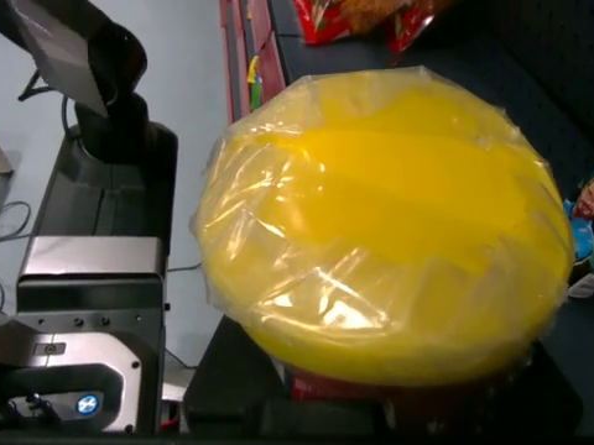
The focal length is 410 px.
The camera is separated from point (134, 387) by 38.8 cm.
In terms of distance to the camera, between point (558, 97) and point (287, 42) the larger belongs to point (287, 42).
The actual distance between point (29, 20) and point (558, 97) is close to 54.2 cm.
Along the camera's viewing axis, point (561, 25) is 42.4 cm out.
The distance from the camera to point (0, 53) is 187.4 cm.
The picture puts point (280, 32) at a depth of 55.8 cm.
